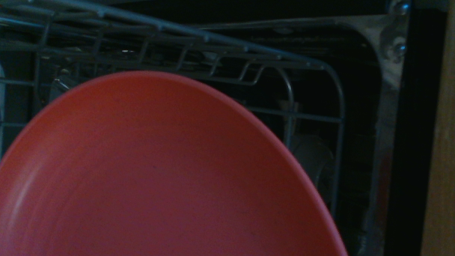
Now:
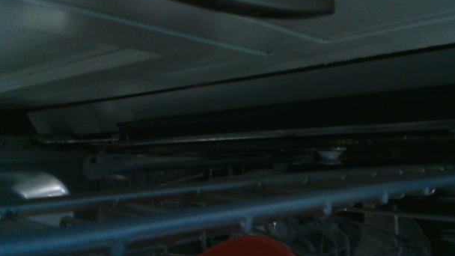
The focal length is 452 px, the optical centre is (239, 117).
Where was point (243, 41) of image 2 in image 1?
out of view
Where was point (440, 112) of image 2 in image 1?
[265, 11]
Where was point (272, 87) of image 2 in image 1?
out of view
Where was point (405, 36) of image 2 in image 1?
out of view
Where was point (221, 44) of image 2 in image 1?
out of view
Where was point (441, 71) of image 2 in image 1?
out of view
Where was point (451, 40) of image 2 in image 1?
out of view
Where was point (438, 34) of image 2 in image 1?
out of view
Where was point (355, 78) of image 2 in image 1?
out of view
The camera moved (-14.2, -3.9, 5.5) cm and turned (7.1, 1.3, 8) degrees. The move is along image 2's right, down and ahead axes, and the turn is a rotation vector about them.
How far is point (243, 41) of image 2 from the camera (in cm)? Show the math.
In image 1: out of view, so can't triangulate
Depth ≈ 26.7 cm
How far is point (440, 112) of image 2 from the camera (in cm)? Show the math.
In image 1: (265, 11)
Lens distortion: small
Corrected for the turn = (265, 11) rotated by (-7.1, -1.3, -8) degrees = (243, 67)
Shift in x = 243 - 440 = -197 px
Pixels from centre = 243 - 239 = 4 px
Depth = (focal length * move right - pixels from centre * move ahead) / shift = (452 * (-14.2) - 4 * 5.5) / (-197) = (-6418.4 - 22) / (-197) = -6440.4 / (-197) = 32.7 cm
